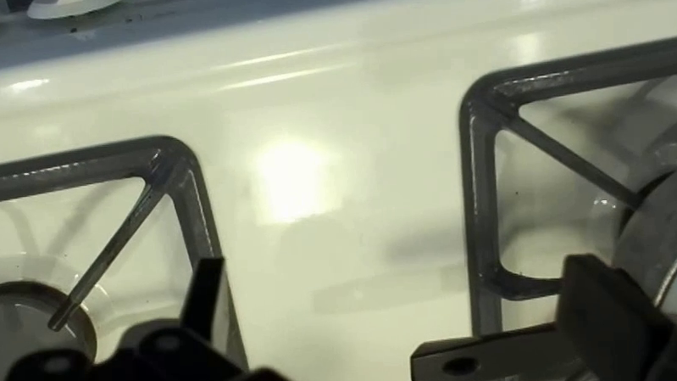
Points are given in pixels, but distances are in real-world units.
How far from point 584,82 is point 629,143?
7.3cm

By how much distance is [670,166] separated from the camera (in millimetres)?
392

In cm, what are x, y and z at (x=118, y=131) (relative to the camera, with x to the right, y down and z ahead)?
(-11.3, -3.0, 30.9)

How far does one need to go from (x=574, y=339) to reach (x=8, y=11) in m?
0.39

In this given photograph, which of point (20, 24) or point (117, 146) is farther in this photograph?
point (20, 24)

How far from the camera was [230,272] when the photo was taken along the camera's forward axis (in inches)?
13.77

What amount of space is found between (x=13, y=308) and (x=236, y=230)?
0.444 ft

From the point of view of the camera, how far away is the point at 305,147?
1.078ft

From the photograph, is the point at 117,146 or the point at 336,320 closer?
the point at 117,146

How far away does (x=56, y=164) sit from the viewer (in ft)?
1.01

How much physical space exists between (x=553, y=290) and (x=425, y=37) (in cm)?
15.5

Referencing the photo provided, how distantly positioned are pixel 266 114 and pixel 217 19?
0.177ft

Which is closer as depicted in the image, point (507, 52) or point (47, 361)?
point (47, 361)

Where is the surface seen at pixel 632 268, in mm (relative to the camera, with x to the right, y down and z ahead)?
(145, 39, 324)

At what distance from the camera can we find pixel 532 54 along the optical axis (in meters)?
0.33

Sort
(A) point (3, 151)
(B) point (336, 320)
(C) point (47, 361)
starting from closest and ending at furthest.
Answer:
(C) point (47, 361) < (A) point (3, 151) < (B) point (336, 320)

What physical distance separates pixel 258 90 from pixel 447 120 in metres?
0.10

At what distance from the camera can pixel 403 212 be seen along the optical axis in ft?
1.15

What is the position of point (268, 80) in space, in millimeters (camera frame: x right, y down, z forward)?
(-36, -55, 311)

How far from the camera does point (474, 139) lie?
0.34 meters

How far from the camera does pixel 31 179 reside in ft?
1.01

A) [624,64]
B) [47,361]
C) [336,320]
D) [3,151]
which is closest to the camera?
[47,361]

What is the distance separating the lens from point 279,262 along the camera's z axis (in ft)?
1.15
